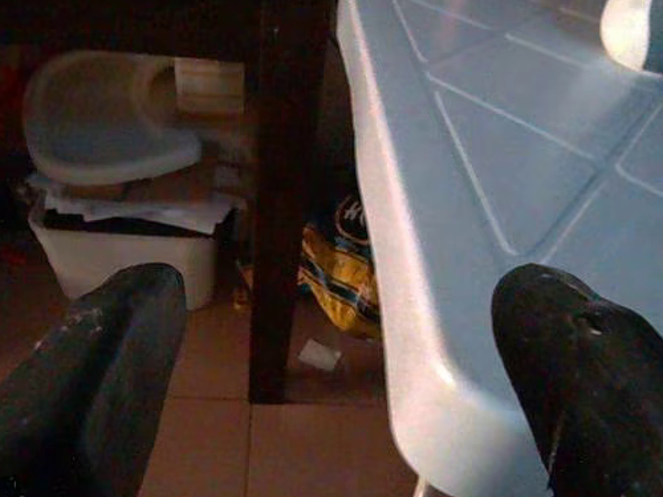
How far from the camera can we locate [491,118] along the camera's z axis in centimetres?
23.6

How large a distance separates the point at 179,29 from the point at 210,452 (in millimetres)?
624

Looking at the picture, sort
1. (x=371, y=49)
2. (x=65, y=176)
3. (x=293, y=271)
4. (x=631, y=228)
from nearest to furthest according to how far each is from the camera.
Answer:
(x=631, y=228), (x=371, y=49), (x=293, y=271), (x=65, y=176)

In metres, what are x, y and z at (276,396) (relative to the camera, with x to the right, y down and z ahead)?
(-0.092, 0.249, 0.890)

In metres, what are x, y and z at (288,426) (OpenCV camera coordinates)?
(-0.071, 0.292, 0.872)

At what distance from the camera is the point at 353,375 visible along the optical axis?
947 millimetres

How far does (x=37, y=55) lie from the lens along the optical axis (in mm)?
971

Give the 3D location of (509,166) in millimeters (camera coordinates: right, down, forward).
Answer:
(67, -31, 206)

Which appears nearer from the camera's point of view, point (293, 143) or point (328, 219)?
point (293, 143)

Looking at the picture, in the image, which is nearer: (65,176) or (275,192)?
(275,192)

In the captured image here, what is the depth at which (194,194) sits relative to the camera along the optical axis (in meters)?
0.925

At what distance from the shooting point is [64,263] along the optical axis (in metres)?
0.945

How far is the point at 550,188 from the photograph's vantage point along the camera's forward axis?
198 millimetres

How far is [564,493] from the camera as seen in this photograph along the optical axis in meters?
0.076

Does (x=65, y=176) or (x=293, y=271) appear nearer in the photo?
(x=293, y=271)

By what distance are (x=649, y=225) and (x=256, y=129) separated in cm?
42.5

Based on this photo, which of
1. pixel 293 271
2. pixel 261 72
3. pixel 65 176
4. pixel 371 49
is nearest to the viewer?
pixel 371 49

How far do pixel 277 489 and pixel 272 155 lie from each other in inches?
20.44

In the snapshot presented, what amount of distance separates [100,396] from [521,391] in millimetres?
65

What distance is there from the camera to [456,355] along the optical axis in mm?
132

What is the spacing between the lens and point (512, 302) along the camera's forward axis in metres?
0.094

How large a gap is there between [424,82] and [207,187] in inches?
28.66

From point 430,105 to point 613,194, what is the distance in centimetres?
8.3
